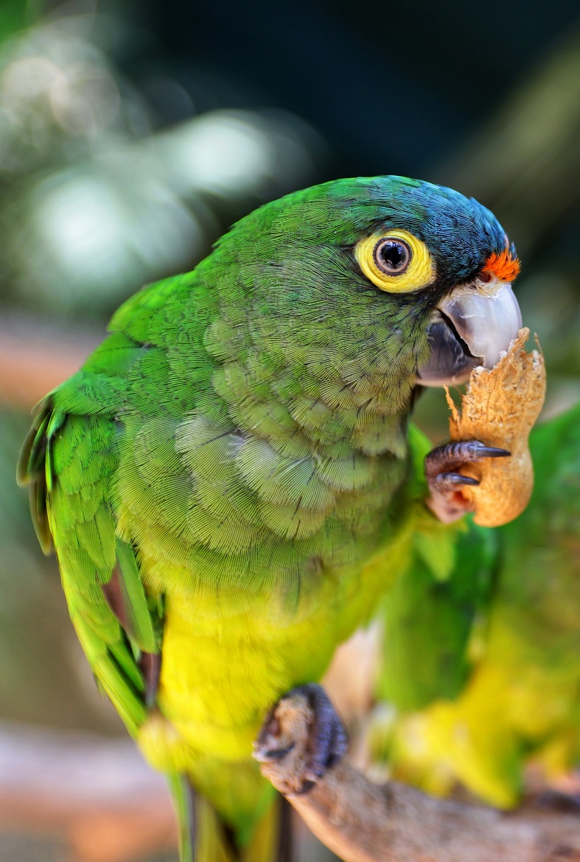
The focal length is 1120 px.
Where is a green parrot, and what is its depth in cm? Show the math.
Location: (261, 471)
Edge pixels: (184, 854), (385, 177)
Size in pixels = sqrt((385 - 184)^2 + (854 - 177)^2) = 706 px
Actual size: about 12.1 cm
Depth = focal length * actual size / size in pixels = 1120 * 12.1 / 706 = 19.2 cm
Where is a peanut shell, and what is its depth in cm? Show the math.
Location: (502, 427)
Edge pixels: (490, 526), (520, 329)
Size in pixels = sqrt((520 - 490)^2 + (526 - 329)^2) = 199 px
Actual size: about 3.3 cm
Depth = focal length * actual size / size in pixels = 1120 * 3.3 / 199 = 18.6 cm
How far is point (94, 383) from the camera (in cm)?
20.0
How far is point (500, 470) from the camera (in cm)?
18.7
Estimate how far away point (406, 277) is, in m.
0.178
